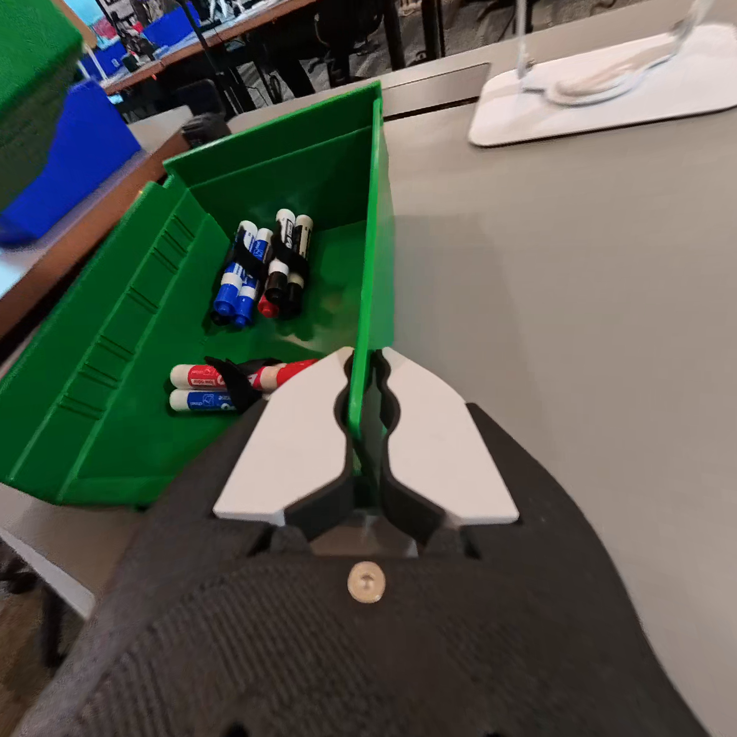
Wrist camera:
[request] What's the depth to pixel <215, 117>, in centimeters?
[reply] 51
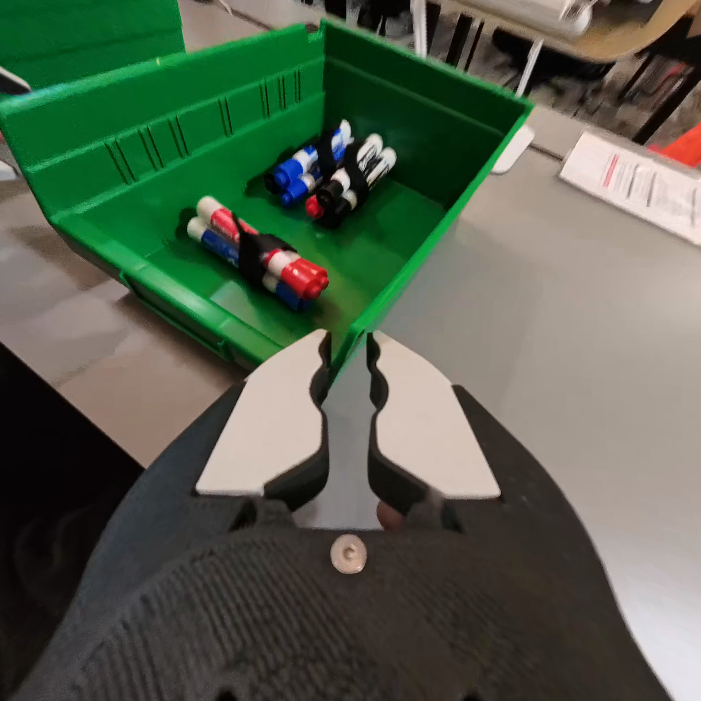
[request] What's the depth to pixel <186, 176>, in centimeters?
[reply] 23
